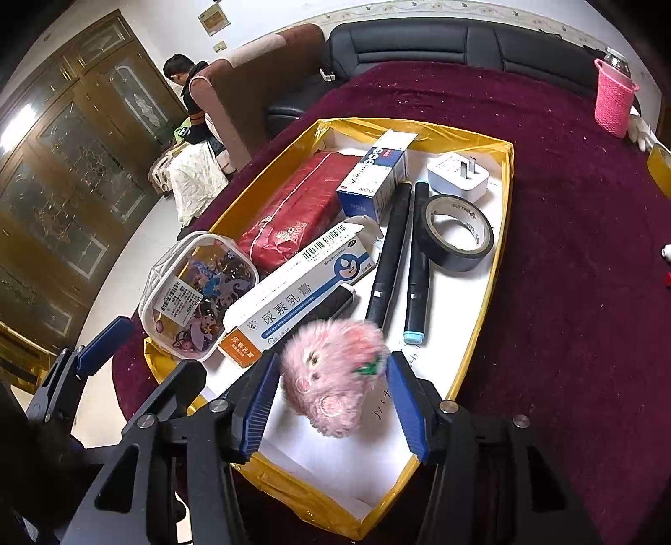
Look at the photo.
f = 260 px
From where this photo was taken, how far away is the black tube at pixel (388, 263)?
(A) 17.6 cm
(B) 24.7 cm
A
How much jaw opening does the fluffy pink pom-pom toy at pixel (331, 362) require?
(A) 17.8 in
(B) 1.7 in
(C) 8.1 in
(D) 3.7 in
B
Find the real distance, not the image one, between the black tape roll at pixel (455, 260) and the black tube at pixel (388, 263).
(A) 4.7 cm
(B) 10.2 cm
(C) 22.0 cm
A
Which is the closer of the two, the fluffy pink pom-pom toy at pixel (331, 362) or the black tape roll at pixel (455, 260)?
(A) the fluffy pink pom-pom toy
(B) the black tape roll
A
